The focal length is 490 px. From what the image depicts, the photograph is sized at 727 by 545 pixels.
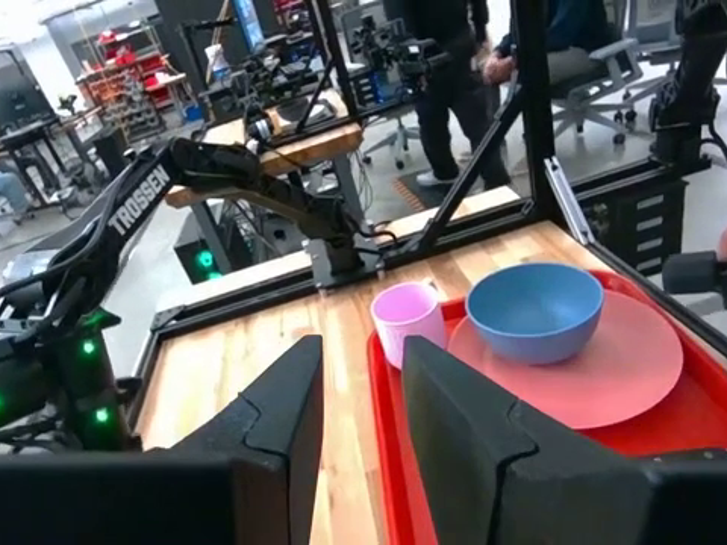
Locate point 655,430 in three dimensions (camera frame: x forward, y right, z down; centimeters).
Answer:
(49.0, 28.0, 15.3)

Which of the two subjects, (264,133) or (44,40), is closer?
(264,133)

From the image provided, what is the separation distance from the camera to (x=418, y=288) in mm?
655

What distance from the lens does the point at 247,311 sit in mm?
893

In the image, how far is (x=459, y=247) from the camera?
896mm

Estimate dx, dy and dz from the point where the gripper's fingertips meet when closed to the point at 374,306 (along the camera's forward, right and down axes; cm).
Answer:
(53.3, 1.2, 2.4)

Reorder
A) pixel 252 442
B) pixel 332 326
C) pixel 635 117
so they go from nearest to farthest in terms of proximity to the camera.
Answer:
pixel 252 442 < pixel 332 326 < pixel 635 117

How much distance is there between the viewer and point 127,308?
3.00 m

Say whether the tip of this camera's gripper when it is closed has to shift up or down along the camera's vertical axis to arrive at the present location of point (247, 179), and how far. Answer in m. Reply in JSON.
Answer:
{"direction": "up", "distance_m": 0.134}

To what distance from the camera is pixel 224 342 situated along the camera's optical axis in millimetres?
835

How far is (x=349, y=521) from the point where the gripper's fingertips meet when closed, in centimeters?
45.3

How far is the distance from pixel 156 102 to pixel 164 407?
554.9cm

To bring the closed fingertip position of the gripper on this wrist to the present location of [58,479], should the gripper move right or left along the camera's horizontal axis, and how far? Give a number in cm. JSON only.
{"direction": "left", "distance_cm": 2.3}

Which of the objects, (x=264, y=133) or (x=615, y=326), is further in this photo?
(x=264, y=133)

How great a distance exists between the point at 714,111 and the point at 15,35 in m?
5.98

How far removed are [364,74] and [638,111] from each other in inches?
80.61

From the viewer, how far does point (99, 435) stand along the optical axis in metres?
0.40

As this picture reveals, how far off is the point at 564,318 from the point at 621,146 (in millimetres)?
2922

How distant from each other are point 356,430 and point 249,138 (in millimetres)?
1417

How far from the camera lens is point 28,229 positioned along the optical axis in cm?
491.0

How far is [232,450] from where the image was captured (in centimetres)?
5.8

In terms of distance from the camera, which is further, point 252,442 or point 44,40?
point 44,40

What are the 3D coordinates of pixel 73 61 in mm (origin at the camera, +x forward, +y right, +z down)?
(5008, -3112, -2270)

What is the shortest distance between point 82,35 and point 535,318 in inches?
234.91

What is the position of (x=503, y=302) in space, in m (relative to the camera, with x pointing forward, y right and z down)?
(0.644, 0.178, 0.038)

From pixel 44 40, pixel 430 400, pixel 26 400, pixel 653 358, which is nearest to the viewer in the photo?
pixel 430 400

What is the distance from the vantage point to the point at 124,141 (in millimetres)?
5366
